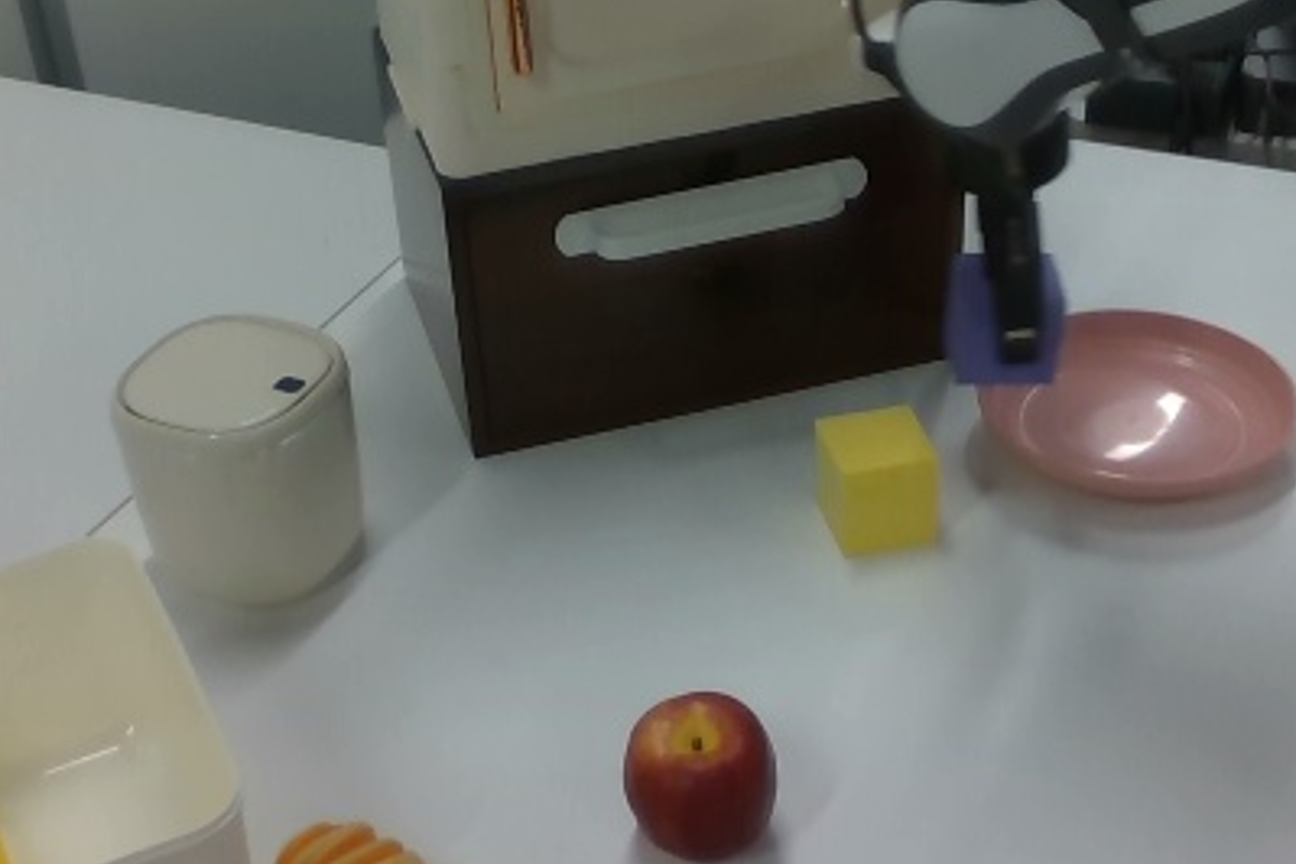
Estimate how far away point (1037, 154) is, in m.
1.108
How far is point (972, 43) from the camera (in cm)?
92.8
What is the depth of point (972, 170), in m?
1.122
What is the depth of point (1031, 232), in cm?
113.0
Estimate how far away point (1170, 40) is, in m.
0.855
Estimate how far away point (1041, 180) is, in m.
1.119
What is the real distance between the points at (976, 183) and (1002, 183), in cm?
1.5
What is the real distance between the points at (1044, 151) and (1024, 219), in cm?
4.4
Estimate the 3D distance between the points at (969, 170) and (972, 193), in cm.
1.5
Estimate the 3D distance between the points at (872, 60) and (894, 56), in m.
0.022
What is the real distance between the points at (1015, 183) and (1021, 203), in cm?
1.4
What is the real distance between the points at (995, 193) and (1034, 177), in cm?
2.3
